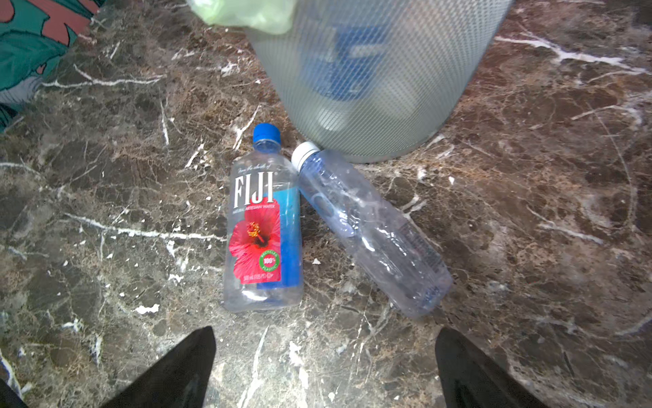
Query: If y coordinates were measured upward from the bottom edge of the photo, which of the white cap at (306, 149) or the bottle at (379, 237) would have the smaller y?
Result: the bottle
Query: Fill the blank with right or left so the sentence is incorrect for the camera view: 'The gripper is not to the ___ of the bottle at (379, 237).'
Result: left
